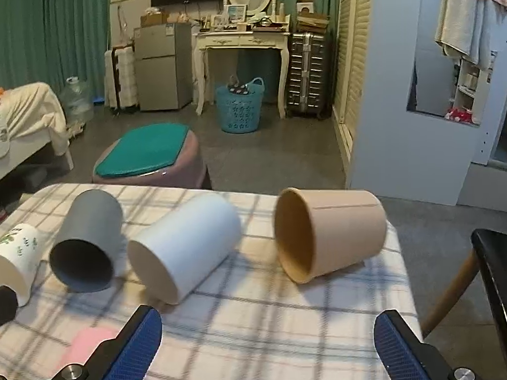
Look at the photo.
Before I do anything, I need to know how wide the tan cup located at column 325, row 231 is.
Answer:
2.9 inches
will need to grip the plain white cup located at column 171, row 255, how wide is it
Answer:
2.6 inches
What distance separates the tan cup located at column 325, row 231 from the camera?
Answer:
9.8 inches
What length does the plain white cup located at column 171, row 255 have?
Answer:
4.4 inches
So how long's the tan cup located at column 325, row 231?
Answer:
4.5 inches
